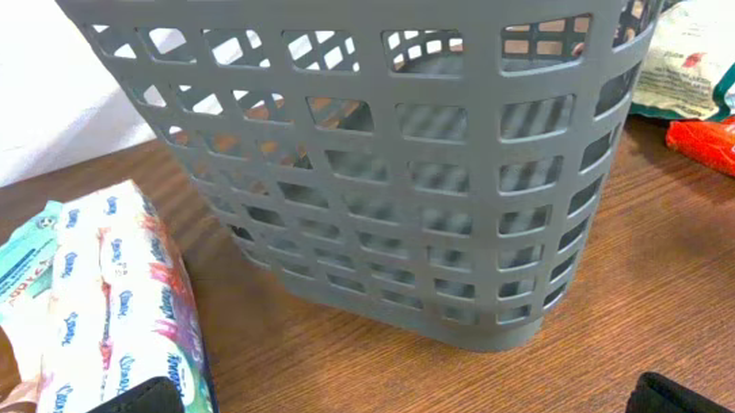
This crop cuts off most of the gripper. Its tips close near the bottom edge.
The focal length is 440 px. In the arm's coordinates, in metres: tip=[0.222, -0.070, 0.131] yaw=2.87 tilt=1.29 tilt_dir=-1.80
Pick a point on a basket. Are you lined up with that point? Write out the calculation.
Basket: pixel (389, 130)
Going straight down, the gripper lands: below the picture
Offset right in the picture ≈ -0.007 m
Offset up in the picture ≈ 0.092 m
Picture right, in the arm's axes = (cos(yaw), sin(yaw)) = (cos(2.87), sin(2.87)) = (-0.963, 0.268)
Picture up, in the arm's axes = (-sin(yaw), cos(yaw)) = (-0.268, -0.963)
Move = offset right × picture right + offset up × picture up = -0.007 × (-0.963, 0.268) + 0.092 × (-0.268, -0.963) = (-0.018, -0.090) m
New position = tip + move = (0.222, -0.070) + (-0.018, -0.090) = (0.204, -0.160) m
Distance to move = √((-0.018)² + (-0.090)²) = 0.092 m
Lined up (within 0.02 m)? 0.092 ≥ 0.02, so no
